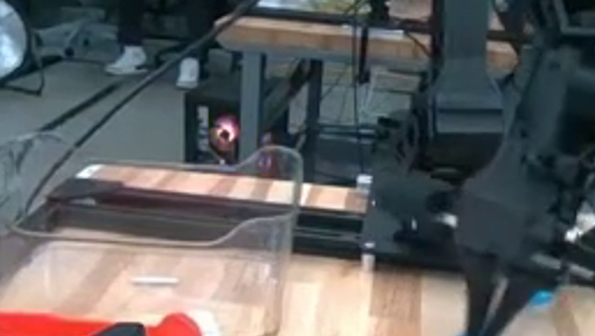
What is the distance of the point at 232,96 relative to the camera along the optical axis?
253.7 centimetres

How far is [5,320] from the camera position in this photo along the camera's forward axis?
552mm

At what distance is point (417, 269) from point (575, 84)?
0.310 metres

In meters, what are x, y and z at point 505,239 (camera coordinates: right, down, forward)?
(0.130, 0.045, 0.460)

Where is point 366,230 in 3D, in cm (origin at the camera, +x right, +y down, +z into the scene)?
(6.6, 6.0, 70.4)

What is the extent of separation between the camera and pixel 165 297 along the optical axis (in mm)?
555

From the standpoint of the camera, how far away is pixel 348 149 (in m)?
2.872

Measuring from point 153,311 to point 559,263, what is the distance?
29.2 centimetres

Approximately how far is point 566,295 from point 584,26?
31.2 cm

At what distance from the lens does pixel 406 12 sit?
73.08 inches

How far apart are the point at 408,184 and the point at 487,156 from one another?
84mm

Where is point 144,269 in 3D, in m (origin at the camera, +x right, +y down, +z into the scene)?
(-0.112, 0.076, 0.551)

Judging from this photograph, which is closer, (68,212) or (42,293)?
(42,293)

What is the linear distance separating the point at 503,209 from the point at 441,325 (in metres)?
0.172

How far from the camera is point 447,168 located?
2.193 ft

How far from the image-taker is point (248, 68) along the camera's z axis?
1.964m

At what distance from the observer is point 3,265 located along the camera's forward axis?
569 mm

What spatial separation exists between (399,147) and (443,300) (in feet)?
0.495

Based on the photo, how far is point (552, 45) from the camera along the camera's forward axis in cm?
42.6
